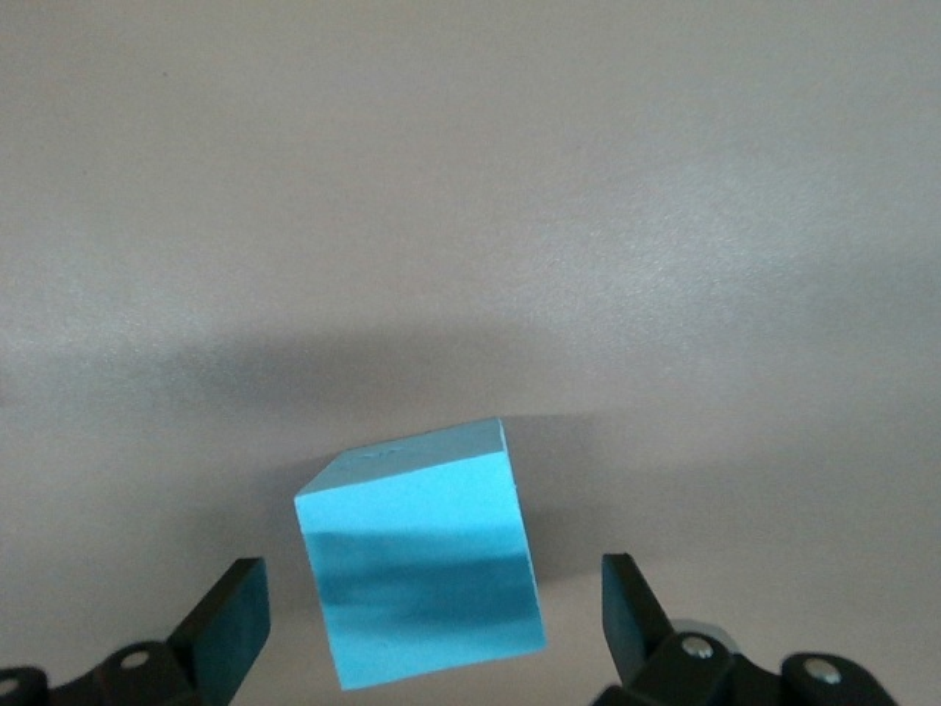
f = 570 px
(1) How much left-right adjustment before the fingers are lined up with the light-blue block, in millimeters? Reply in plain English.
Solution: From here, 6 millimeters to the left.
